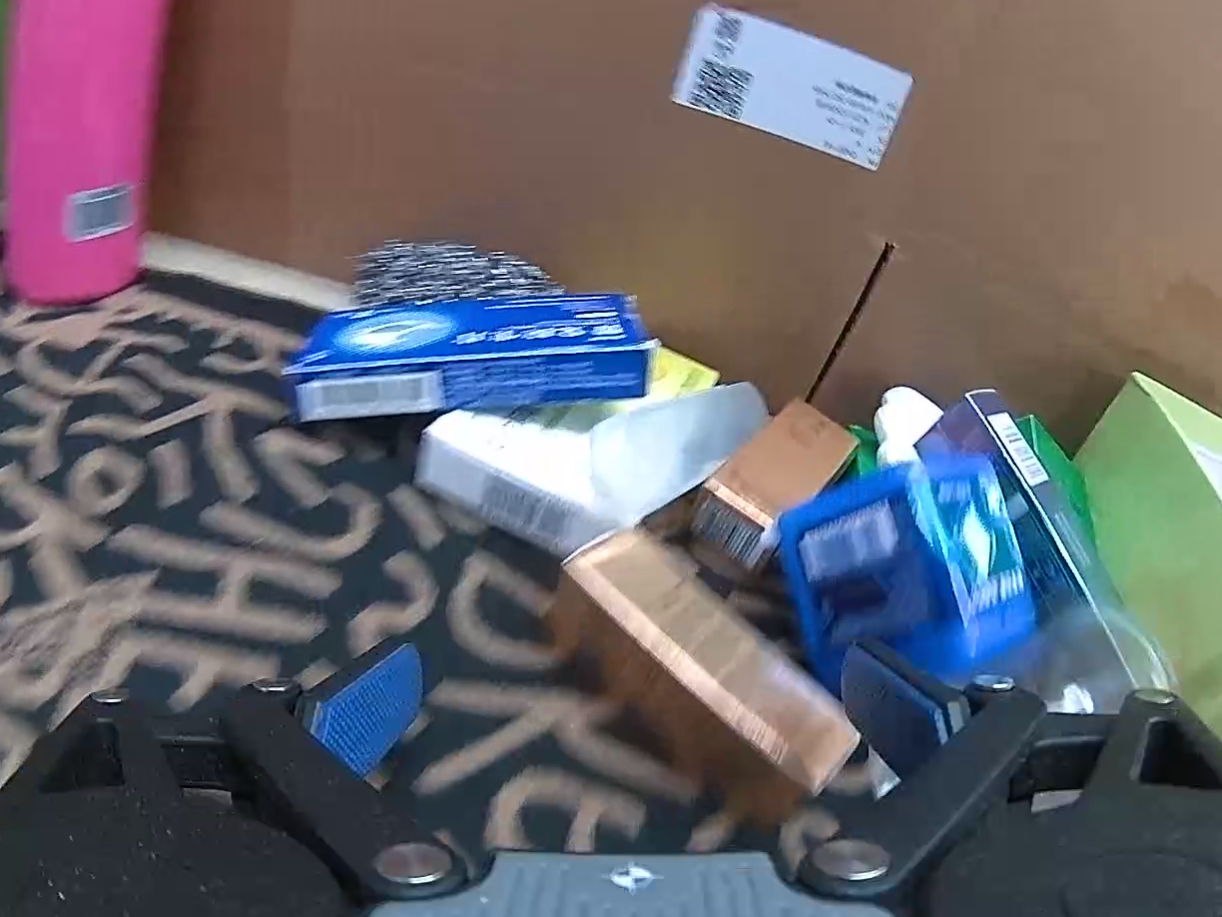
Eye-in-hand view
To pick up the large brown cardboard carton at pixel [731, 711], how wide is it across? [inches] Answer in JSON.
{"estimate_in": 1.4}
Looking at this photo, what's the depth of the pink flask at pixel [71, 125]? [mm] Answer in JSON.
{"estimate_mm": 188}
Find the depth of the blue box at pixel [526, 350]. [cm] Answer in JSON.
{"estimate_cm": 21.7}
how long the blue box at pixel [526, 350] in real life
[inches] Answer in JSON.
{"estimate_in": 4.4}
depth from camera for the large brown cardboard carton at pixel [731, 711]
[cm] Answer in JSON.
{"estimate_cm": 16.1}
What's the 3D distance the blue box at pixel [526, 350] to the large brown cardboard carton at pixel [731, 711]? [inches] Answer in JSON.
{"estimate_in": 4.7}
